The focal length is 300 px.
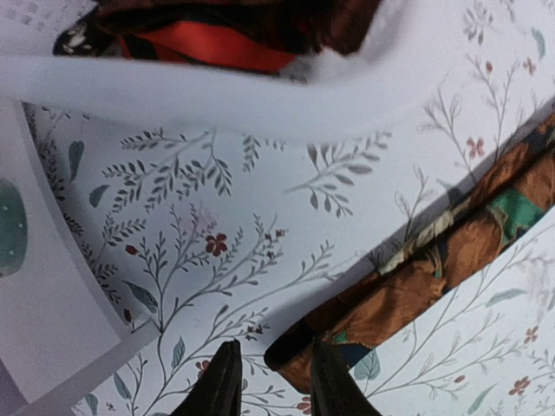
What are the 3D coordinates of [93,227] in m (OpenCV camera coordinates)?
(-0.133, 0.017, 0.189)

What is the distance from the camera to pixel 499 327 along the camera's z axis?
14.4 centimetres

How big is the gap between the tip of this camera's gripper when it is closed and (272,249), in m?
0.078

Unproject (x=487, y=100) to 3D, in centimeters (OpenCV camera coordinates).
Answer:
(13.2, -6.4, 14.3)

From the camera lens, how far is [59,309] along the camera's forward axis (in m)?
0.158

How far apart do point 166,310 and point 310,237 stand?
108 mm

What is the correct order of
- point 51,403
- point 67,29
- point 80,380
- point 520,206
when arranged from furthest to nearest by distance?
point 67,29 > point 520,206 > point 80,380 > point 51,403

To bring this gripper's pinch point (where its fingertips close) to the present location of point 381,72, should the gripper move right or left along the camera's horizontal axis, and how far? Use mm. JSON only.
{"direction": "right", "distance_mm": 22}

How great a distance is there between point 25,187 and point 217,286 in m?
0.155

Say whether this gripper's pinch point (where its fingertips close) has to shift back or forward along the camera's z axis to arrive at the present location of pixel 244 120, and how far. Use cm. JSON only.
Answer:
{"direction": "back", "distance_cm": 3.1}

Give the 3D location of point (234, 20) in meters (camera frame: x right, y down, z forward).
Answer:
(-0.019, -0.087, 0.121)

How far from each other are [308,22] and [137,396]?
28.4 centimetres

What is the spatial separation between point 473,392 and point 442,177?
15.5 centimetres

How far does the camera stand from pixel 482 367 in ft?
0.479

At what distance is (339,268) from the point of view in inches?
6.36

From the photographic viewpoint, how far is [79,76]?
69 mm

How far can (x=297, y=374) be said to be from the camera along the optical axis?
0.470ft

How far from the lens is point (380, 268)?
0.156 meters

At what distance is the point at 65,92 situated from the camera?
72 mm

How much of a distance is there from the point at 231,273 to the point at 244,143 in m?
0.077

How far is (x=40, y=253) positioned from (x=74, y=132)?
96 millimetres

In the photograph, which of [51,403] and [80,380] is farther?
[80,380]

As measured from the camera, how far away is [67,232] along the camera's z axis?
0.523 ft

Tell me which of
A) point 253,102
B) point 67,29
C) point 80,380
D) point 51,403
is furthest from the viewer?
point 67,29

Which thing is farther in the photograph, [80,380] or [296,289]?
[296,289]

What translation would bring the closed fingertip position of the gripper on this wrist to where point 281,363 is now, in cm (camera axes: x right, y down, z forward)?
(0.3, 3.9, 5.8)
